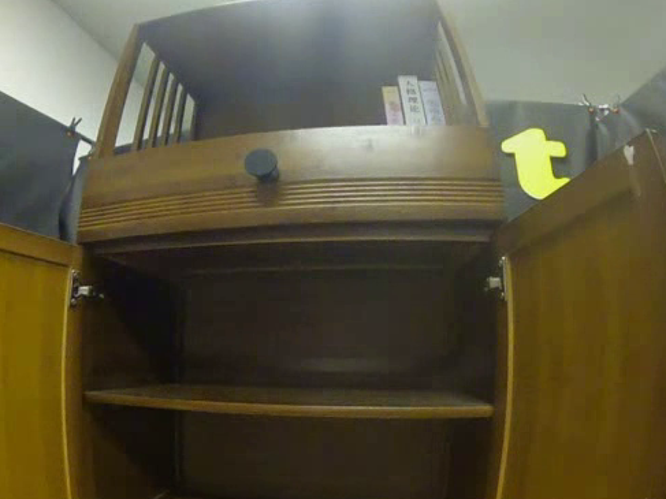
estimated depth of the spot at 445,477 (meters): 0.70
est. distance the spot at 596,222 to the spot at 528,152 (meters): 1.04
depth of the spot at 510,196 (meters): 1.20
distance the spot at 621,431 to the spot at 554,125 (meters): 1.24
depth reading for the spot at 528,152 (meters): 1.20
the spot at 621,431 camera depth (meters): 0.22
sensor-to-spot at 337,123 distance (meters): 0.90
